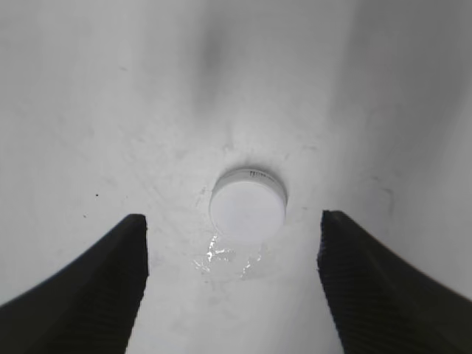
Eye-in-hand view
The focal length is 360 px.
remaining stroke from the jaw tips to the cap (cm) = 5
